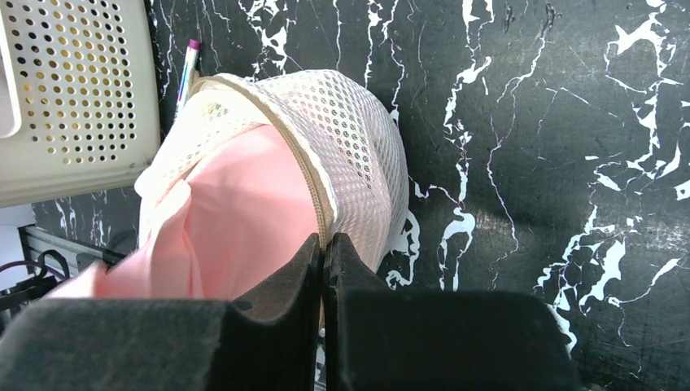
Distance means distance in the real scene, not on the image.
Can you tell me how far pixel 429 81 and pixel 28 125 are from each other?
31.8 cm

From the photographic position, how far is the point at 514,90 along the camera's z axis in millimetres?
213

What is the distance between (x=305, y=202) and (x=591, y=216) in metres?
0.17

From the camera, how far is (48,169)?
301mm

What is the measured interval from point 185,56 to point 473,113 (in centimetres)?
29.1

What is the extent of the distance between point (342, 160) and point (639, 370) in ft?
0.70

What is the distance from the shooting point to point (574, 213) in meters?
0.21

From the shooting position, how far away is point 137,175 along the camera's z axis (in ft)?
1.25

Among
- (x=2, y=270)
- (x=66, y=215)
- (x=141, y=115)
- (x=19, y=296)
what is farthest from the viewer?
(x=2, y=270)

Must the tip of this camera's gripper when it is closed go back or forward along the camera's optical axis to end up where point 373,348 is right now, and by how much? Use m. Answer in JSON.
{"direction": "back", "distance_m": 0.114}

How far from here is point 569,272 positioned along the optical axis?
215 mm

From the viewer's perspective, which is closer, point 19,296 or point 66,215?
point 19,296

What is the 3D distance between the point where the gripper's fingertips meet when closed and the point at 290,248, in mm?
55

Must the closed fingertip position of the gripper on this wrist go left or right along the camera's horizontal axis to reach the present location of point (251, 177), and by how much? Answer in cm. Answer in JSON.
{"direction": "left", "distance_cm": 4.6}

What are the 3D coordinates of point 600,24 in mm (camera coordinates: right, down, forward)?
(137, -94, 186)

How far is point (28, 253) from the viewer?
68.2 centimetres

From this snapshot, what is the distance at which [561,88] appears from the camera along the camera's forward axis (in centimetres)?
20.0

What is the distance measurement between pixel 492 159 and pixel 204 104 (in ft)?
0.58

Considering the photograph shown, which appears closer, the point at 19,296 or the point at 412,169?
the point at 412,169

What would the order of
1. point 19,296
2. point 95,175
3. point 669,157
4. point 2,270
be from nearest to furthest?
1. point 669,157
2. point 95,175
3. point 19,296
4. point 2,270

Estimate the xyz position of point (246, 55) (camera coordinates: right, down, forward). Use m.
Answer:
(-0.088, -0.128, 0.315)

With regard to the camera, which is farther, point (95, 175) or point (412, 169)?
point (95, 175)

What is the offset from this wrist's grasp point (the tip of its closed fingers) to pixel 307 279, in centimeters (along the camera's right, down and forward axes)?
(-0.2, 0.5, -5.2)

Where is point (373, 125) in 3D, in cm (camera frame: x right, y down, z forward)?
(1.6, -4.4, 21.0)

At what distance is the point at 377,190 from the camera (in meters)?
0.19

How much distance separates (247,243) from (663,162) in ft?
0.75

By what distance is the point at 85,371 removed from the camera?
0.03m
